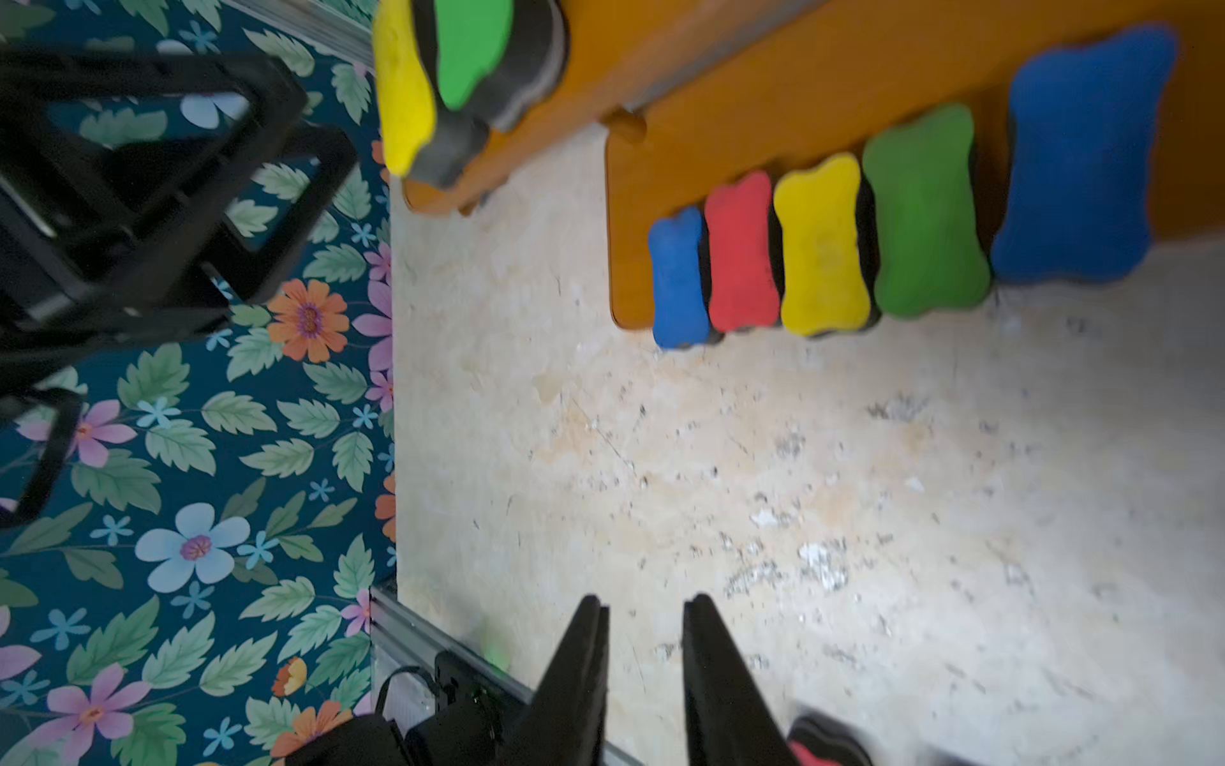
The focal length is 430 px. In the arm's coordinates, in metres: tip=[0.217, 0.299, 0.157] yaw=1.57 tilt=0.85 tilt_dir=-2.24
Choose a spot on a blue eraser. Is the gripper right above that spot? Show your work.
Blue eraser: pixel (1086, 94)
Where the gripper would land: (842, 493)
Offset right in the picture ~ 0.081 m
Offset up in the picture ~ 0.136 m
Picture right, in the arm's axes = (cos(yaw), sin(yaw)) = (cos(1.57), sin(1.57)) = (0.001, 1.000)
Picture up, in the arm's axes = (-sin(yaw), cos(yaw)) = (-1.000, 0.001)
Move = offset right * picture right + offset up * picture up = 0.081 * (0.001, 1.000) + 0.136 * (-1.000, 0.001) = (-0.136, 0.081) m
Goal = tip + move = (0.217, 0.299) + (-0.136, 0.081) = (0.081, 0.380) m
Length of the move = sqrt((-0.136)**2 + 0.081**2) = 0.158 m
Lined up (within 0.02 m)? 0.158 >= 0.02, so no
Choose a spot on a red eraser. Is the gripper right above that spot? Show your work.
Red eraser: pixel (746, 301)
Where the gripper would land: (842, 493)
Offset right in the picture ~ -0.034 m
Offset up in the picture ~ 0.087 m
Picture right, in the arm's axes = (cos(yaw), sin(yaw)) = (cos(1.57), sin(1.57)) = (0.001, 1.000)
Picture up, in the arm's axes = (-sin(yaw), cos(yaw)) = (-1.000, 0.001)
Move = offset right * picture right + offset up * picture up = -0.034 * (0.001, 1.000) + 0.087 * (-1.000, 0.001) = (-0.087, -0.034) m
Goal = tip + move = (0.217, 0.299) + (-0.087, -0.034) = (0.130, 0.265) m
Length of the move = sqrt((-0.087)**2 + (-0.034)**2) = 0.093 m
Lined up (within 0.02 m)? 0.093 >= 0.02, so no
